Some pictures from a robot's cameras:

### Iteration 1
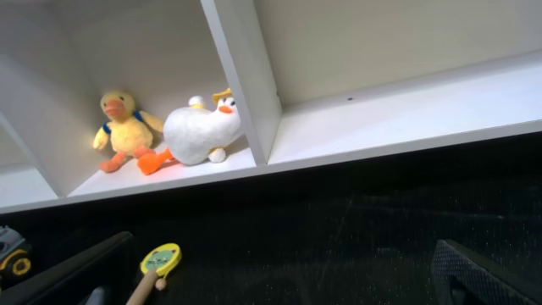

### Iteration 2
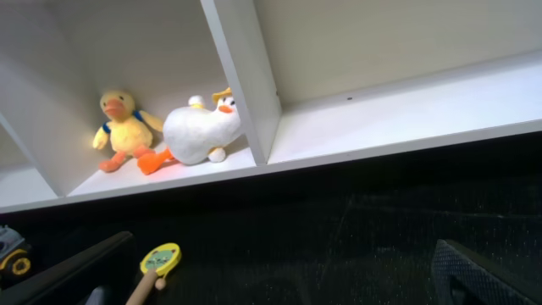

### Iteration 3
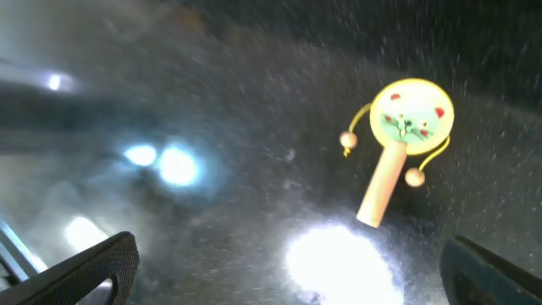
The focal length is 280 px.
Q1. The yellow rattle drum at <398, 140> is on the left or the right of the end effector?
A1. right

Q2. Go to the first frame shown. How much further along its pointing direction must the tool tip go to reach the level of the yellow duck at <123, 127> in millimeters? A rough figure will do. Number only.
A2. 339

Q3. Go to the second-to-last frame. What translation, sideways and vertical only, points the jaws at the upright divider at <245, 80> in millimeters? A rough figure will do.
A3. left by 30, up by 1

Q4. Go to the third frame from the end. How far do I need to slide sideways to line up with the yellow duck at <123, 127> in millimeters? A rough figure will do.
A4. left by 245

